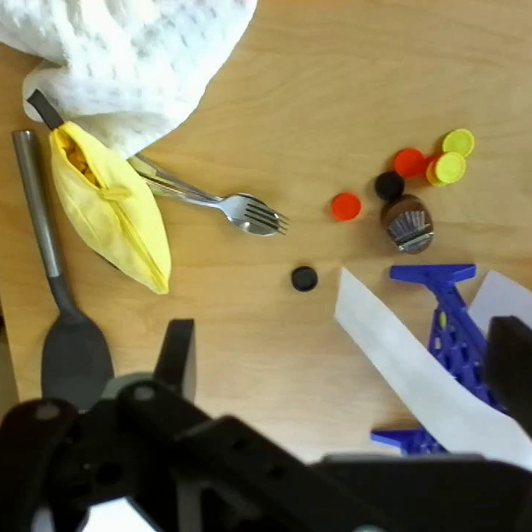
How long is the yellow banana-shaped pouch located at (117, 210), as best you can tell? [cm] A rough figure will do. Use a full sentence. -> End to end, the yellow banana-shaped pouch located at (117, 210) spans about 21 cm.
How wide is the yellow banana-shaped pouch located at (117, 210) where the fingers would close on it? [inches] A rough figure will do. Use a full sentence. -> In reality, the yellow banana-shaped pouch located at (117, 210) is 4 in wide.
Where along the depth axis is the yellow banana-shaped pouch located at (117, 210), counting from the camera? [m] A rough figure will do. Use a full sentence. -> The yellow banana-shaped pouch located at (117, 210) sits 0.55 m from the camera.
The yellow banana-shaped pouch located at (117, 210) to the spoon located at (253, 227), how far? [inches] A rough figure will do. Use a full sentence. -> The segment joining the yellow banana-shaped pouch located at (117, 210) and the spoon located at (253, 227) has a length of 6 in.
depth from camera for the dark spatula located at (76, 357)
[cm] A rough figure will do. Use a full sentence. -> The range from the camera to the dark spatula located at (76, 357) is 68 cm.
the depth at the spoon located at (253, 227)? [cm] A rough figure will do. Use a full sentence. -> The distance from the camera to the spoon located at (253, 227) is 60 cm.
